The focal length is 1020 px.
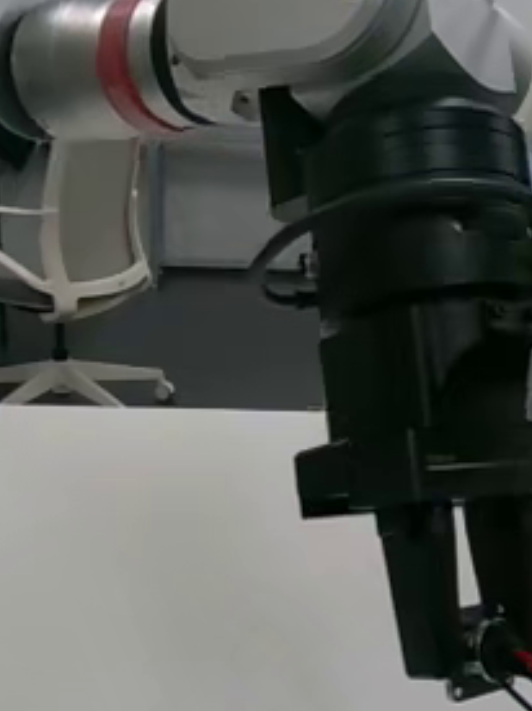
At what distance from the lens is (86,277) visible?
10.257 ft

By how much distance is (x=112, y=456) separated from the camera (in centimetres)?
106.4

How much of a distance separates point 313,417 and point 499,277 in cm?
86.1

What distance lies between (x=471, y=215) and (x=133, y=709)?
0.420 metres

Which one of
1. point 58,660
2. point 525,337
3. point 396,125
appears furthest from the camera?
point 58,660

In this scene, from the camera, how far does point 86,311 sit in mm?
3070

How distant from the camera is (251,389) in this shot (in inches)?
140.28

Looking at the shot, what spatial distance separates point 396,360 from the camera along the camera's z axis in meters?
0.349

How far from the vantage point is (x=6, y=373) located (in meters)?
3.295

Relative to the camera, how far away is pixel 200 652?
700mm

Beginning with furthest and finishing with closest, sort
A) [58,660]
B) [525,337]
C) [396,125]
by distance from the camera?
[58,660] → [396,125] → [525,337]

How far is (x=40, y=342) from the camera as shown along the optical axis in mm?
3891

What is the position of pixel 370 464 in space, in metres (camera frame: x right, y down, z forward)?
(0.036, 0.037, 0.342)

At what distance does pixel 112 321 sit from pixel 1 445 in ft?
10.734

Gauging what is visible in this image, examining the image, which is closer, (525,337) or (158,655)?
(525,337)

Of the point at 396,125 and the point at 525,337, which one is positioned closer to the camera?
the point at 525,337

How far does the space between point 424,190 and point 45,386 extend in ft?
9.456

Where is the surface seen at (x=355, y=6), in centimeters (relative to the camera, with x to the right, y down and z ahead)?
(3.1, -12.0, 35.5)

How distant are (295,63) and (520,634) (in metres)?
0.221

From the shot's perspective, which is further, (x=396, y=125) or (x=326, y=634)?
(x=326, y=634)

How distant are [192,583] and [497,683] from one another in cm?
47.2

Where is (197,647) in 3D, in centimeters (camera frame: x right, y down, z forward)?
(-4.8, 20.5, 70.7)

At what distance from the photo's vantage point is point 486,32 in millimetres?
393
